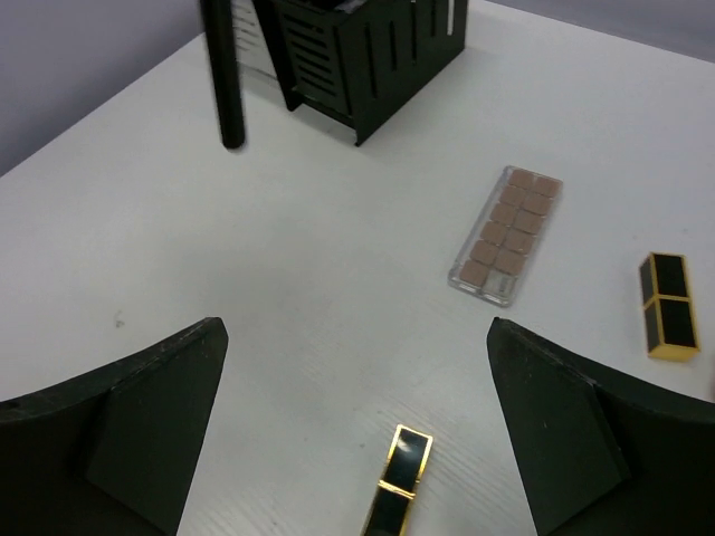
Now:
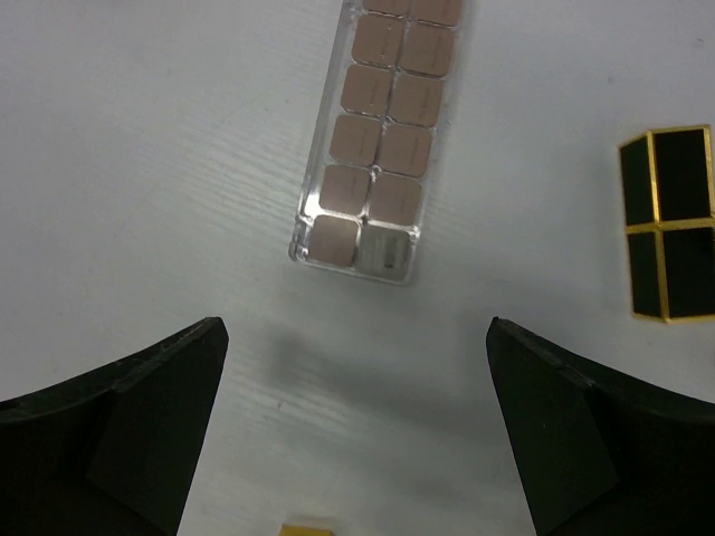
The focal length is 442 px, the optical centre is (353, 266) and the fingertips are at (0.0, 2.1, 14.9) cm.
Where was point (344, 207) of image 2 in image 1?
[482, 260]
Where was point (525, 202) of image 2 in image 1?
[582, 282]
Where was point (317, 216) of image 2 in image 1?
[467, 260]
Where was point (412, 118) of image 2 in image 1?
[525, 229]
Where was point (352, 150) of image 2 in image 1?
[491, 236]
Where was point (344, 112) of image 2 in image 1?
[490, 220]
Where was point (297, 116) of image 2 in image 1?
[465, 220]
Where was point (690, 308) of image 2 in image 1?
[679, 341]
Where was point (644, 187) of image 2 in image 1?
[650, 280]
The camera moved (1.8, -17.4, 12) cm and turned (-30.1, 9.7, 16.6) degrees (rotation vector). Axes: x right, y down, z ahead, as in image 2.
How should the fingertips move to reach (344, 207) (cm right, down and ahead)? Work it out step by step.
In image 1: (482, 260)
Lens distortion: small
Corrected for the turn = (482, 260) rotated by (30.1, -9.7, -16.6) degrees = (374, -24)
Shift in y = -24 - 207 = -231 px
Pixels from centre = -24 - 266 = -290 px
Depth = (focal length * move down - pixels from centre * move ahead) / shift = (442 * (-17.4) - (-290) * 12) / (-231) = (-7690.8 - (-3480)) / (-231) = -4210.8 / (-231) = 18.2 cm
Right of the camera = (x - centre x) * depth / focal length = (344 - 353) * 18.2 / 442 = -0.4 cm
Down from the camera = (y - centre y) * depth / focal length = (207 - 266) * 18.2 / 442 = -2.4 cm
Offset = (right, down, depth) - fingertips = (-0.4, -2.4, 18.2) - (0.0, 2.1, 14.9) = (-0.4, -4.5, 3.3) cm
Would closing now pinch that exact spot? no
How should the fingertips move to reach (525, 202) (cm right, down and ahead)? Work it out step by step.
In image 1: (582, 282)
Lens distortion: small
Corrected for the turn = (582, 282) rotated by (30.1, -9.7, -16.6) degrees = (481, -24)
Shift in y = -24 - 202 = -226 px
Pixels from centre = -24 - 266 = -290 px
Depth = (focal length * move down - pixels from centre * move ahead) / shift = (442 * (-17.4) - (-290) * 12) / (-226) = (-7690.8 - (-3480)) / (-226) = -4210.8 / (-226) = 18.6 cm
Right of the camera = (x - centre x) * depth / focal length = (525 - 353) * 18.6 / 442 = 7.2 cm
Down from the camera = (y - centre y) * depth / focal length = (202 - 266) * 18.6 / 442 = -2.7 cm
Offset = (right, down, depth) - fingertips = (7.2, -2.7, 18.6) - (0.0, 2.1, 14.9) = (7.2, -4.8, 3.7) cm
Would closing now pinch that exact spot? no
